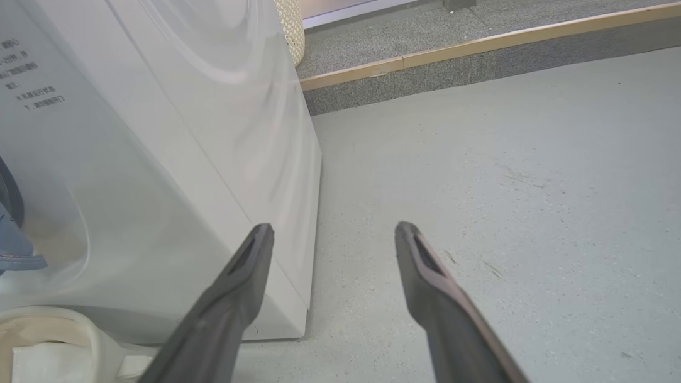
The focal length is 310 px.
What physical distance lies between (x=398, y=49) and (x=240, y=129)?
1.878 feet

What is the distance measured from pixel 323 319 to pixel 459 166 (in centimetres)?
37.7

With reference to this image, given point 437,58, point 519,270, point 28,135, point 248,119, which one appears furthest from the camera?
point 437,58

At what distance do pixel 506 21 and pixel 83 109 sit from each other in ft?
2.83

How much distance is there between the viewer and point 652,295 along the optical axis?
15.13 inches

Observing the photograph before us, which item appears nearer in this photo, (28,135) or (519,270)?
(28,135)

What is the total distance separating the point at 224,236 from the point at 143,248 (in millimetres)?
69

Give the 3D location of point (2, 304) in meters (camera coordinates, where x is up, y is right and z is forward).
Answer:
(-0.139, -0.415, 0.350)

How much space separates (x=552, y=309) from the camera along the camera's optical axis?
40.4cm

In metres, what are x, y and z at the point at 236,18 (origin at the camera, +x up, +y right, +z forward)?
(0.186, -0.113, 0.325)

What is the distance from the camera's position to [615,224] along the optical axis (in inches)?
17.96

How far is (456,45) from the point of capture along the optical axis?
70.8cm

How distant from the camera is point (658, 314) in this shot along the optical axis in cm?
36.9

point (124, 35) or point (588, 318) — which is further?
point (588, 318)

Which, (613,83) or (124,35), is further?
(613,83)

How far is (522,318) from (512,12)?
2.364 feet

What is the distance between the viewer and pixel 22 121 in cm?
16.3

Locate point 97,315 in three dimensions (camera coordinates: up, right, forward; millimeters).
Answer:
(-149, -292, 358)

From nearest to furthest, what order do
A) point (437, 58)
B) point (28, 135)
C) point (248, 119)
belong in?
point (28, 135) → point (248, 119) → point (437, 58)

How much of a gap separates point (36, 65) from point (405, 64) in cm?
69.8

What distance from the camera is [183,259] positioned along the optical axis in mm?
267

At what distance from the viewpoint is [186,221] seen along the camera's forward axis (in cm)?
22.8

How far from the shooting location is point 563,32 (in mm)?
679
